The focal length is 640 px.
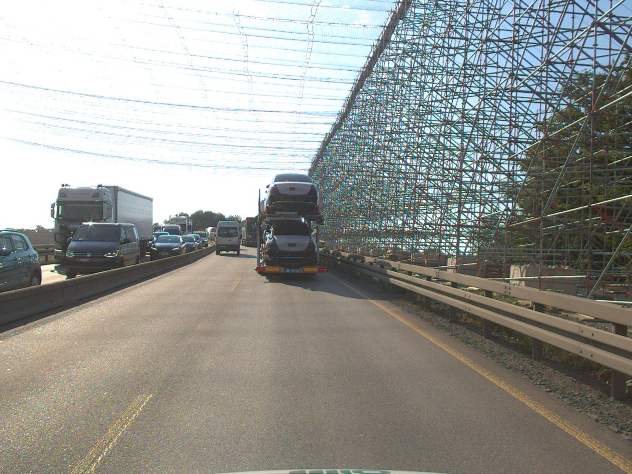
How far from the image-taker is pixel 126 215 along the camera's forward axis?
3692 cm

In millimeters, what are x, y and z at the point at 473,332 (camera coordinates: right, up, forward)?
(2611, -1515, 10643)

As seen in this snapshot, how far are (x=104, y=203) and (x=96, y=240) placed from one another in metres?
8.94

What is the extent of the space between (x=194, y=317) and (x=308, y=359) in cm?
446

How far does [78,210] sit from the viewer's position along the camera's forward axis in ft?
108

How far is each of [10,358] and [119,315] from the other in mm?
4365

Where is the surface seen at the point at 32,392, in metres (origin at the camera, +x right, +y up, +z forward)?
(-2.77, -1.45, 6.20)

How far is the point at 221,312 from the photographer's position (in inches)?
508

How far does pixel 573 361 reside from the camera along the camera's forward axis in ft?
25.7

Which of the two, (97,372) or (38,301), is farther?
(38,301)

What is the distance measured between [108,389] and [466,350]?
191 inches

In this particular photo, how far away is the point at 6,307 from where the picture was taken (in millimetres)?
10801

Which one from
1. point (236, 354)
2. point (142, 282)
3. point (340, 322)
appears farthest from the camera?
point (142, 282)

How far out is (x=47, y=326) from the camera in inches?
421

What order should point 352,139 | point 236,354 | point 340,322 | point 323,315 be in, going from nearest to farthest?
1. point 236,354
2. point 340,322
3. point 323,315
4. point 352,139

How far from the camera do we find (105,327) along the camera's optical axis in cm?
1041

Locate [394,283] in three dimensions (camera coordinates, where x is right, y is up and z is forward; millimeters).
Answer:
(2234, -1271, 18311)

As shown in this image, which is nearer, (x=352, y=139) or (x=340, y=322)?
(x=340, y=322)

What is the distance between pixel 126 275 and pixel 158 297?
4.72 meters

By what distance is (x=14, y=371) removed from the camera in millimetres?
7096

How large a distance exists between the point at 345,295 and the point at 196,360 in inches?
372

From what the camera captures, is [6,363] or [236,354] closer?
[6,363]

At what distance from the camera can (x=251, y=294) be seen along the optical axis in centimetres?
1697
